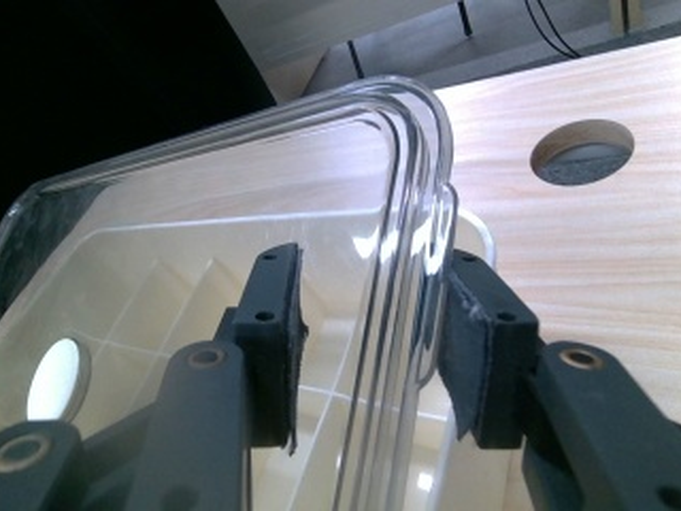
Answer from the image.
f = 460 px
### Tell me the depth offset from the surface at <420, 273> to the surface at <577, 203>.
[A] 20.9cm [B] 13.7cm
[B] 13.7cm

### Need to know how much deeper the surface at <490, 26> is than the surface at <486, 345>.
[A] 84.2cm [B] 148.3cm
[B] 148.3cm

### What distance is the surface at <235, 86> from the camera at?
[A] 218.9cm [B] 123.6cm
[B] 123.6cm

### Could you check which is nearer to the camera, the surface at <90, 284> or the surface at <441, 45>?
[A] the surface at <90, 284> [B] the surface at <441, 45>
[A] the surface at <90, 284>

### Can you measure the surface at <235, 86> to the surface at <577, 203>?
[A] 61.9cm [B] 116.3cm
[B] 116.3cm

